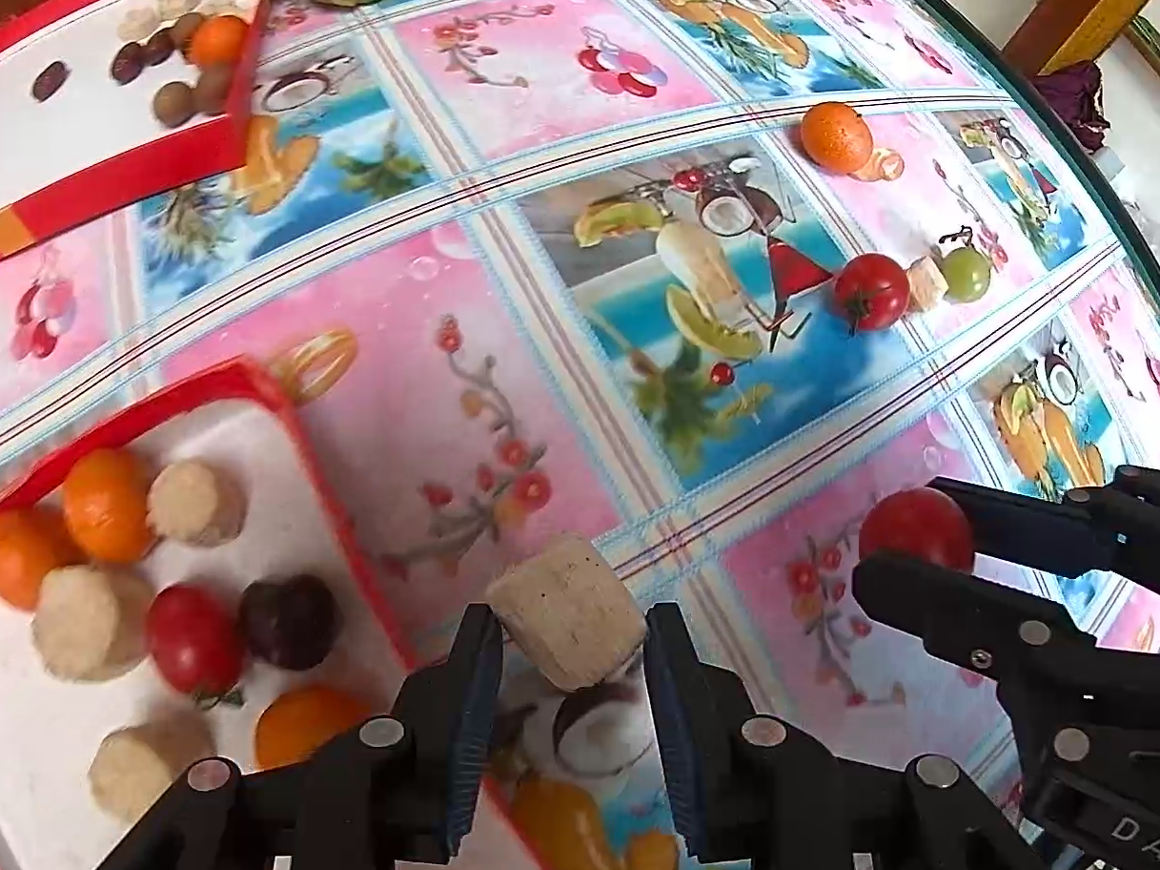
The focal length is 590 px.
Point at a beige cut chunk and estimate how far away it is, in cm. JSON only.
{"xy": [564, 607], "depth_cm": 10.9}
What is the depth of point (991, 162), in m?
0.28
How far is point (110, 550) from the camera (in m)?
0.13
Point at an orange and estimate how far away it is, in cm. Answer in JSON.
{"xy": [110, 482], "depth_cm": 13.0}
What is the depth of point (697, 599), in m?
0.18
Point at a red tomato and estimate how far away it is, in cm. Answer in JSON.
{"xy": [925, 525], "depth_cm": 12.3}
